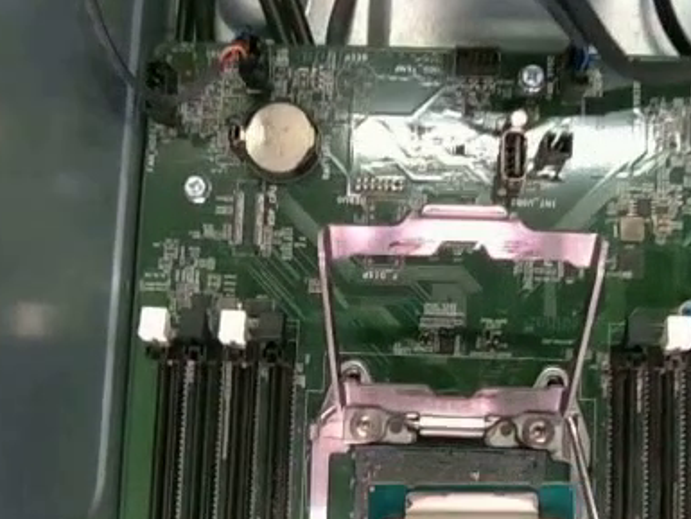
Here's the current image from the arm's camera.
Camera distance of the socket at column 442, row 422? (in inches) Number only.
7.3
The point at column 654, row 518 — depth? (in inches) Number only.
7.0
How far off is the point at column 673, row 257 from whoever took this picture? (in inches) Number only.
7.6
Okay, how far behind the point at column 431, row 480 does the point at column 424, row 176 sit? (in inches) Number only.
1.4
